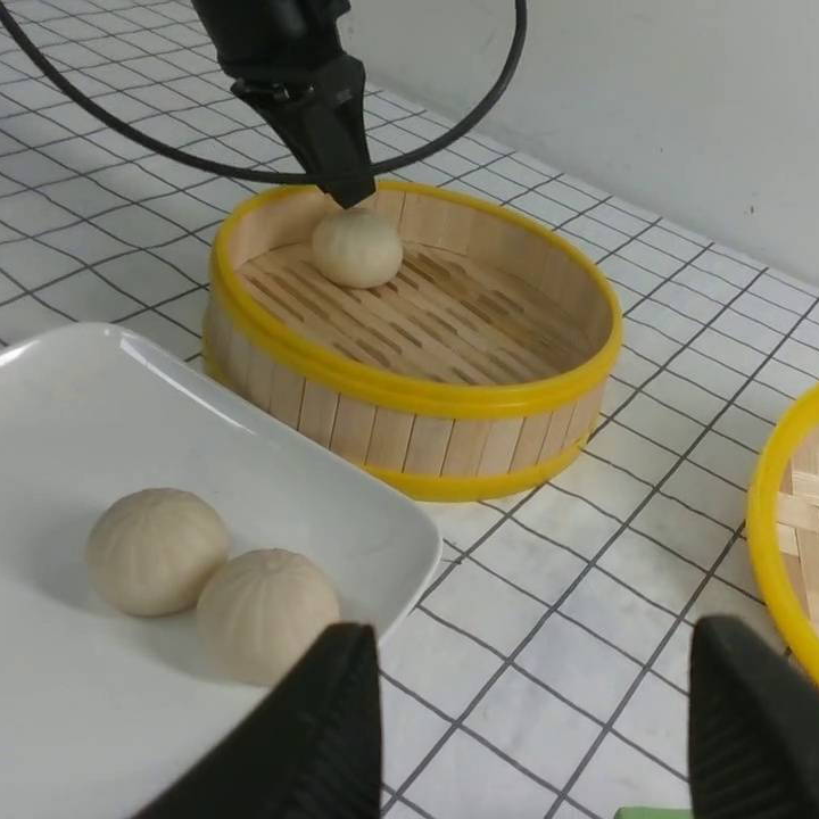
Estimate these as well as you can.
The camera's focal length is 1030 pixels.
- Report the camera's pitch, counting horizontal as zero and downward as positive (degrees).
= 35
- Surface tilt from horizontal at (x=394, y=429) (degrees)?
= 89
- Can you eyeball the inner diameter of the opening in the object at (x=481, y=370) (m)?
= 0.206
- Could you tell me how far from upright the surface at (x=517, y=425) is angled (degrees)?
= 0
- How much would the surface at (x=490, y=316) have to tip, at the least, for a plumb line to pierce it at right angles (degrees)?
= 1
